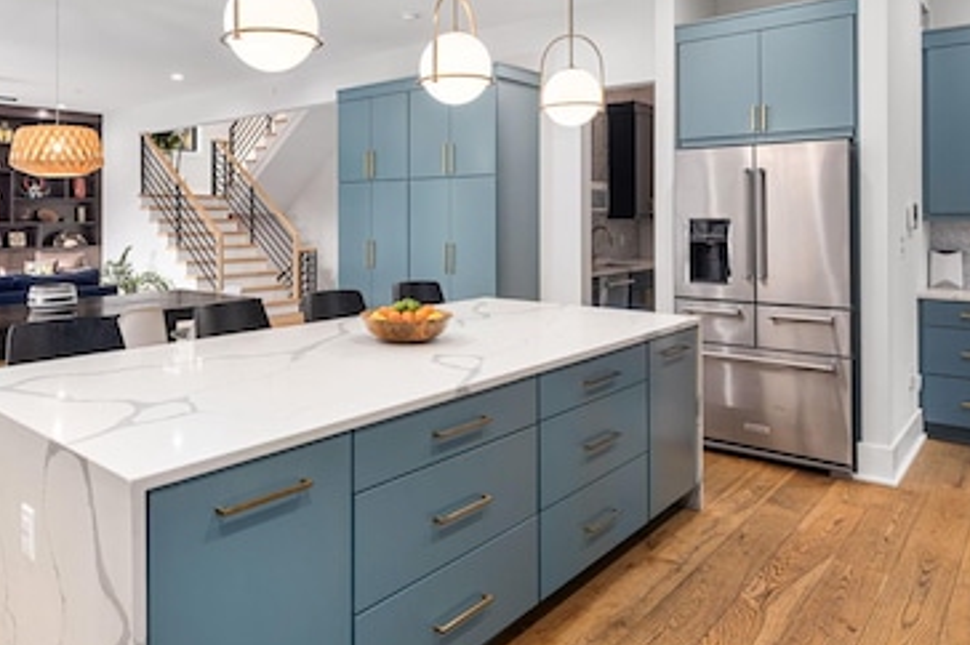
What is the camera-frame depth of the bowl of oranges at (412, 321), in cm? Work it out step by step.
Edge pixels: (362, 318), (451, 316)
True size across the line of sight ≈ 30.1 cm
Size in pixels = √((451 − 362)² + (318 − 316)²) = 89 px
Focal length ≈ 760 px
Distance from the camera = focal length × true size ÷ size in pixels = 760 × 30.1 ÷ 89 = 257.0 cm
